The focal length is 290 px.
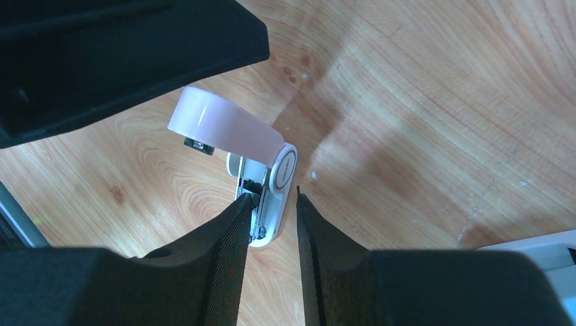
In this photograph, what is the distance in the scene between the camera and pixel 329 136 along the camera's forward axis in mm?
147

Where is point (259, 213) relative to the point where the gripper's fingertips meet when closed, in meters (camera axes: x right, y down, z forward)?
(-0.007, 0.008, 0.004)

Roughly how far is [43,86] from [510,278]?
0.104 metres

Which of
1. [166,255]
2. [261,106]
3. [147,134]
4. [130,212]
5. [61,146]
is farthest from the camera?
[61,146]

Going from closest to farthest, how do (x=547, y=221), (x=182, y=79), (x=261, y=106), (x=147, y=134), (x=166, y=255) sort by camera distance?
(x=166, y=255), (x=182, y=79), (x=547, y=221), (x=261, y=106), (x=147, y=134)

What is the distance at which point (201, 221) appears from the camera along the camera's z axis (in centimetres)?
19.3

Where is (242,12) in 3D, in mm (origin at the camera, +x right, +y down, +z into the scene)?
(-14, -49, 96)

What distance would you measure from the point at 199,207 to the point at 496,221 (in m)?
0.162

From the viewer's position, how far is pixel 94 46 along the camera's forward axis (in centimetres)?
7.9

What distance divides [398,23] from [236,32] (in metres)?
0.074

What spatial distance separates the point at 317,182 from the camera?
154 millimetres

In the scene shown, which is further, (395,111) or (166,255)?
(395,111)

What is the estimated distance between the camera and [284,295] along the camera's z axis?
0.175 m

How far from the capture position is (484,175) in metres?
0.122

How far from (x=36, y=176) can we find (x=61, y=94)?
0.259 m

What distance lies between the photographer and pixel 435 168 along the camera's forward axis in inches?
5.11

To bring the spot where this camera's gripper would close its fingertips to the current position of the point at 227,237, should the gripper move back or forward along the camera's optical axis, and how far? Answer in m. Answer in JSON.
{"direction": "back", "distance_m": 0.060}

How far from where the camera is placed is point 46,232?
279mm

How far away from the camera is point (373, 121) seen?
137 millimetres

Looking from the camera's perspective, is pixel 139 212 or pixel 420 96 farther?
pixel 139 212

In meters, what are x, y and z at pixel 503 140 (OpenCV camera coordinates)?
(0.089, -0.008, 0.117)

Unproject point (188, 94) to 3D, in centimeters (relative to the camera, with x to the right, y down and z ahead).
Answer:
(-3.1, -2.1, 9.4)

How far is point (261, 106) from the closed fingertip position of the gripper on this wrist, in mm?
51

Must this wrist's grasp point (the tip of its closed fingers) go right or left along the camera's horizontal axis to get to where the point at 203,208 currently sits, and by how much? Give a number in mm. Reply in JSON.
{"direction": "left", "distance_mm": 48}

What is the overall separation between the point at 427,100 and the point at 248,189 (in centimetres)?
9.3

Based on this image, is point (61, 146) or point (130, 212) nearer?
point (130, 212)

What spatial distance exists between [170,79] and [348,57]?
83 mm
